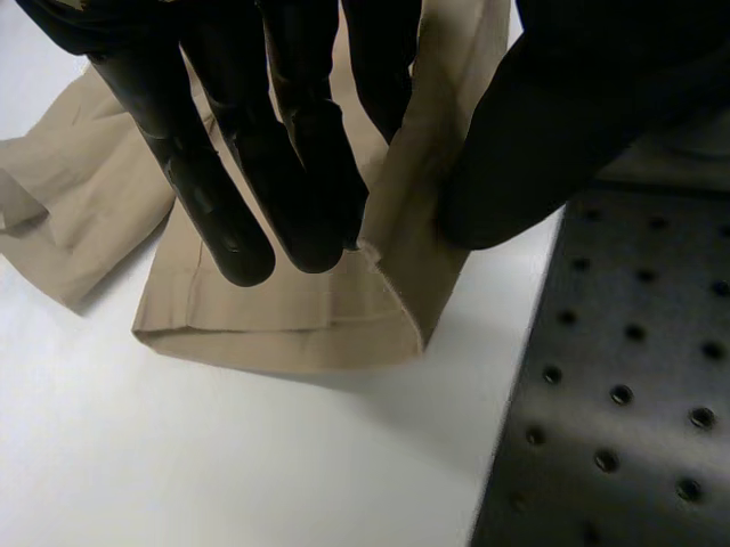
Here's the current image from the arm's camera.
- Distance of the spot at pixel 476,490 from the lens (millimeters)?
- It's roughly 194 millimeters from the lens.
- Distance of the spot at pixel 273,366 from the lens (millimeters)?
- It's roughly 249 millimeters from the lens.
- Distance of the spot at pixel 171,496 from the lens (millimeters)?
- It's roughly 237 millimeters from the lens.
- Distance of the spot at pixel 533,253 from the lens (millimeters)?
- It's roughly 234 millimeters from the lens.
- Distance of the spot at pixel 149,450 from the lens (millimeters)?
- It's roughly 255 millimeters from the lens.
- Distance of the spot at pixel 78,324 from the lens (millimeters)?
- It's roughly 319 millimeters from the lens.
